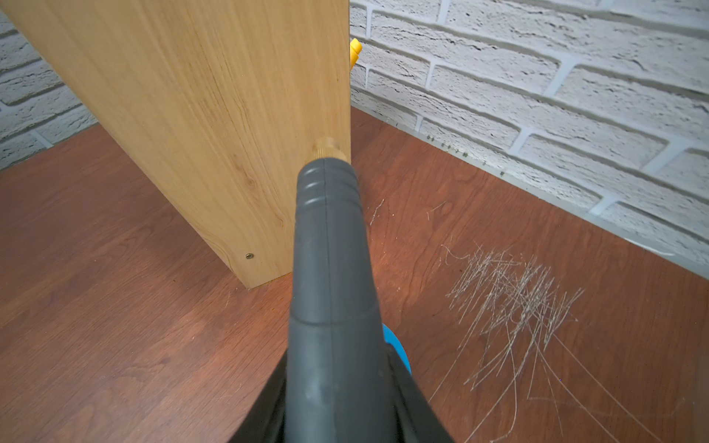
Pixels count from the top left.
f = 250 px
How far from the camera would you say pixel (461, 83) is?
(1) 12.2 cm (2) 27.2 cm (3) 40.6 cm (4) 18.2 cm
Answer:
(3)
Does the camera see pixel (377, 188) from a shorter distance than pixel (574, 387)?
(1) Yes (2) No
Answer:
(2)
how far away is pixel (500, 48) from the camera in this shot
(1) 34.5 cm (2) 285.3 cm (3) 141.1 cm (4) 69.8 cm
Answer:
(1)
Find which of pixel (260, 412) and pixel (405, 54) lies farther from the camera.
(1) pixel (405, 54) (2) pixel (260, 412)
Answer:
(1)
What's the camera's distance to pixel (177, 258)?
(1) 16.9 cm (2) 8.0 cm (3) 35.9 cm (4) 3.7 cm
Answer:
(3)
